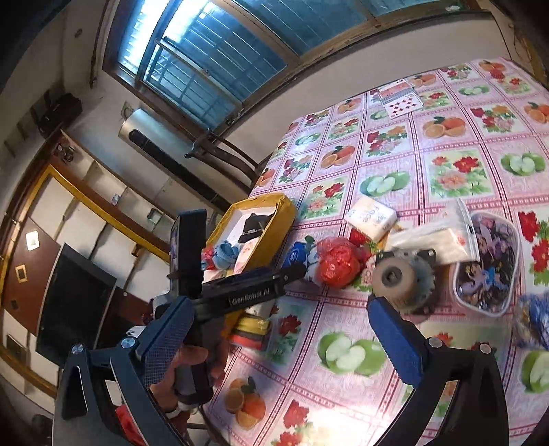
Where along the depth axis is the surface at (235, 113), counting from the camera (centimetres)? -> 160.1 centimetres
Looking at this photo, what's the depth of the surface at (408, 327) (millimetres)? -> 73 millimetres
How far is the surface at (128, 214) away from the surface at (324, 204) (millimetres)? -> 2091 millimetres
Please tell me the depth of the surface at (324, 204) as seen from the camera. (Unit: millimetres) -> 372 millimetres
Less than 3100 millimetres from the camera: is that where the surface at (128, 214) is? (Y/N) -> Y
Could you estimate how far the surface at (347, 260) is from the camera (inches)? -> 9.6 inches
